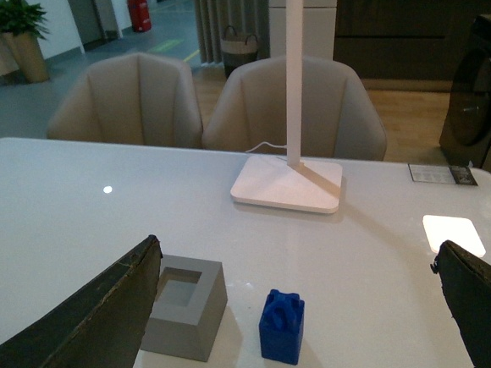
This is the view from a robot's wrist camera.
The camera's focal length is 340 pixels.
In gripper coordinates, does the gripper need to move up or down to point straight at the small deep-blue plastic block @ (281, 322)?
You'd move down.
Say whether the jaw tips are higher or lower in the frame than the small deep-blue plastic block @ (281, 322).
The jaw tips are higher in the frame.
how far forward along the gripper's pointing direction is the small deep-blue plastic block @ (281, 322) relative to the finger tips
Roughly 16.4 centimetres ahead of the tips.
